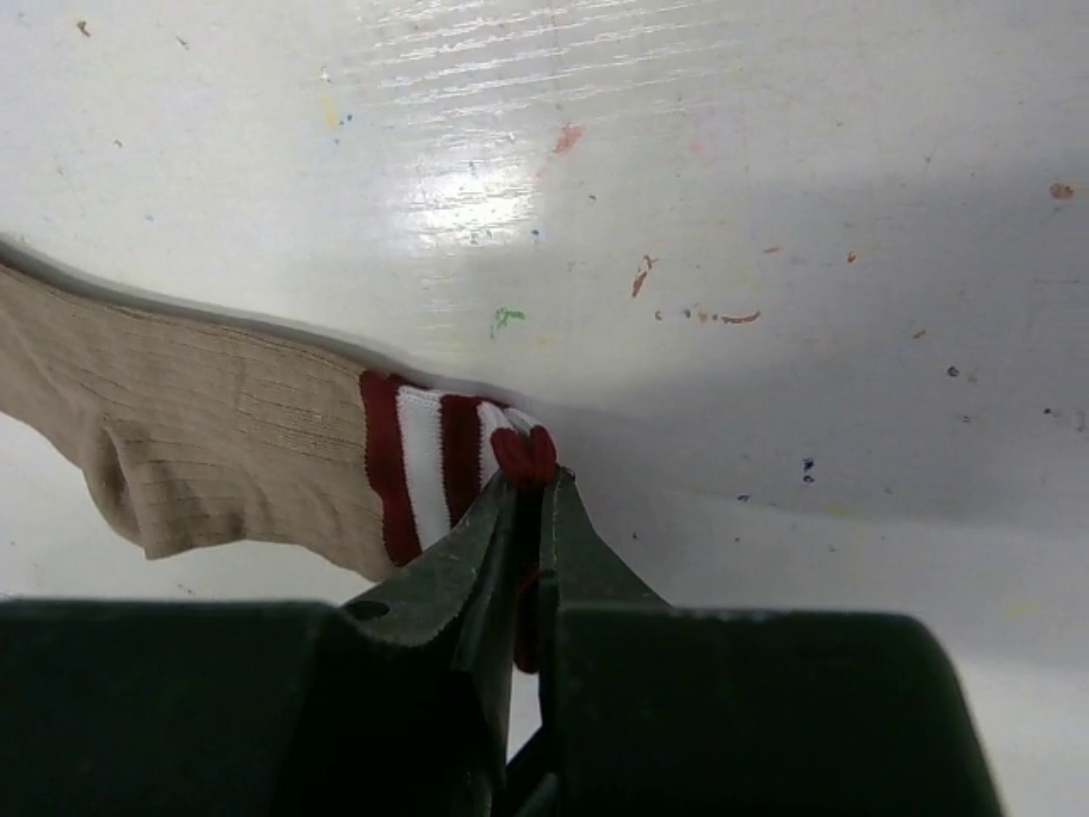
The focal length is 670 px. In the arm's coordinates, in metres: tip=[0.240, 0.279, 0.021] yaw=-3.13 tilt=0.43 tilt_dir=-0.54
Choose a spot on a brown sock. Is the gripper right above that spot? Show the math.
Brown sock: pixel (210, 433)
Spot straight below the gripper: (553, 456)
Gap right in the picture ≈ -0.106 m
Gap up in the picture ≈ -0.019 m (measured parallel to the ground, though from here the point appears above the landing spot)
Picture right, in the arm's axes = (cos(yaw), sin(yaw)) = (cos(-3.13), sin(-3.13)) = (-1.000, -0.012)
Picture up, in the arm's axes = (-sin(yaw), cos(yaw)) = (0.012, -1.000)
Move = gap right * picture right + gap up * picture up = -0.106 * (-1.000, -0.012) + (-0.019) * (0.012, -1.000) = (0.106, 0.020) m
New position = tip + move = (0.240, 0.279) + (0.106, 0.020) = (0.346, 0.299) m
Distance to move = sqrt(0.106^2 + 0.020^2) = 0.108 m
Lined up (within 0.02 m)? 0.108 >= 0.02, so no
